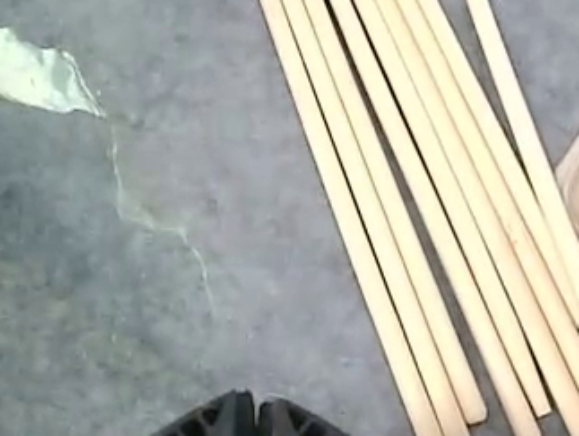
**Question:** depth of point [524, 420]
**Answer:** 0.186 m

**Question:** depth of point [364, 399]
**Answer:** 0.195 m

**Question:** depth of point [445, 237]
**Answer:** 0.208 m

**Question:** depth of point [368, 83]
**Answer:** 0.233 m

**Question:** depth of point [576, 313]
**Answer:** 0.197 m

**Question:** depth of point [112, 203]
**Answer:** 0.223 m

**Question:** Along the viewing direction, how far away is point [203, 216]?
**Answer:** 0.220 m

